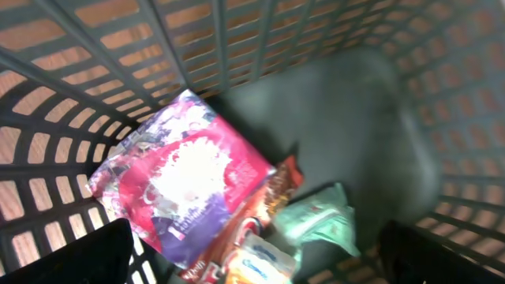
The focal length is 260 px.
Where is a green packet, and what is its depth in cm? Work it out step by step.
Position in the image: (316, 219)
Edge pixels: (291, 246), (352, 216)
Span in pixels = sqrt((352 - 291)^2 + (246 - 216)^2) = 68 px
Real span ≈ 7.2 cm
Depth = focal length * real span / span in pixels = 260 * 7.2 / 68 = 27.5 cm
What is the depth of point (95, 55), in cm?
14.8
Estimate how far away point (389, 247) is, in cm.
8.7
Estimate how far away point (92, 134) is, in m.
0.23
